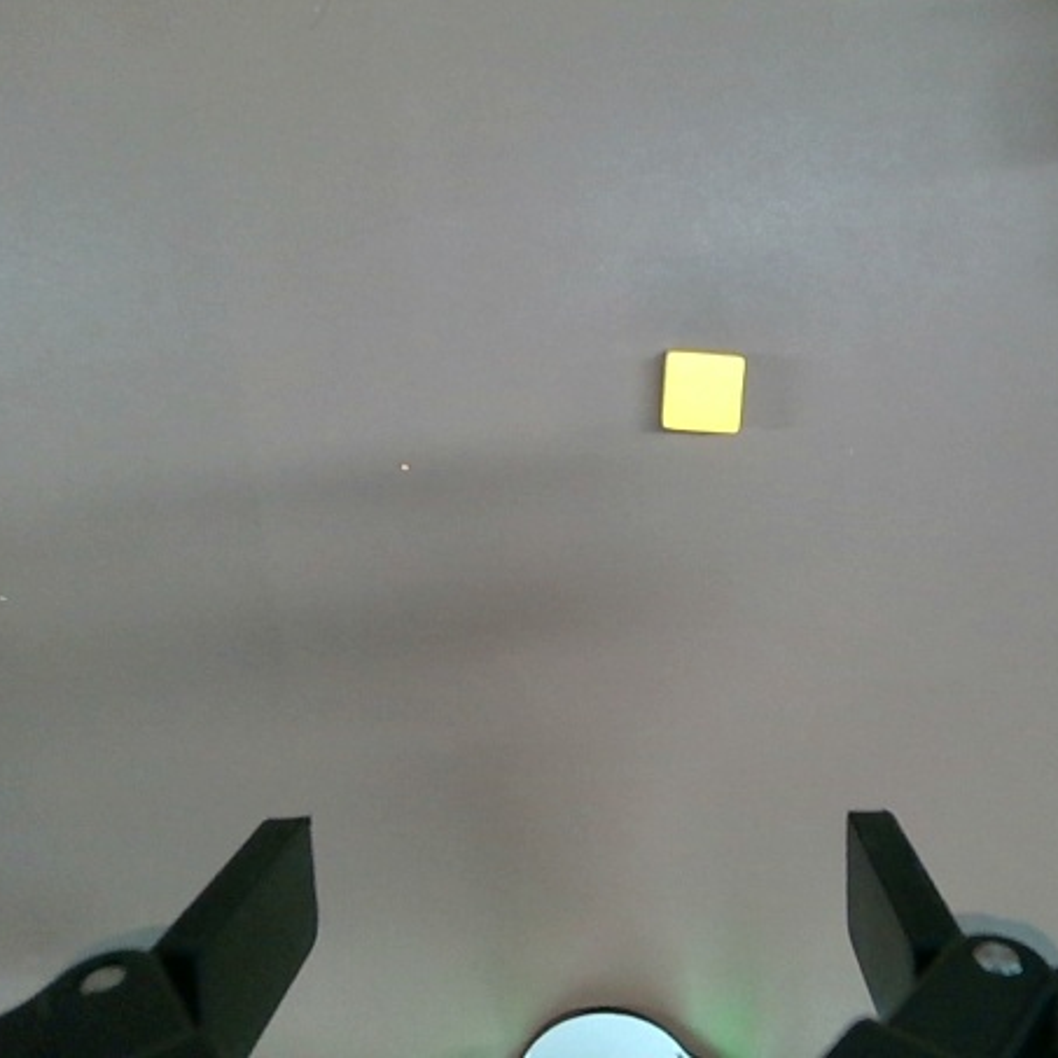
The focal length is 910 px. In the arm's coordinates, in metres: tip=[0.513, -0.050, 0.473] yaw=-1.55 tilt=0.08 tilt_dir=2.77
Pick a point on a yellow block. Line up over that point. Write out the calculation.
Yellow block: pixel (706, 381)
Where the gripper would land: (638, 459)
Gap right in the picture ≈ 0.045 m
Gap up in the picture ≈ 0.056 m
Picture right, in the arm's axes = (cos(yaw), sin(yaw)) = (cos(-1.55), sin(-1.55)) = (0.021, -1.000)
Picture up, in the arm's axes = (-sin(yaw), cos(yaw)) = (1.000, 0.021)
Move = gap right × picture right + gap up × picture up = 0.045 × (0.021, -1.000) + 0.056 × (1.000, 0.021) = (0.057, -0.044) m
Target = tip + move = (0.513, -0.050) + (0.057, -0.044) = (0.570, -0.094) m
Distance to move = √(0.057² + (-0.044)²) = 0.072 m
Lined up to begin with (within 0.02 m)? 0.072 ≥ 0.02, so no
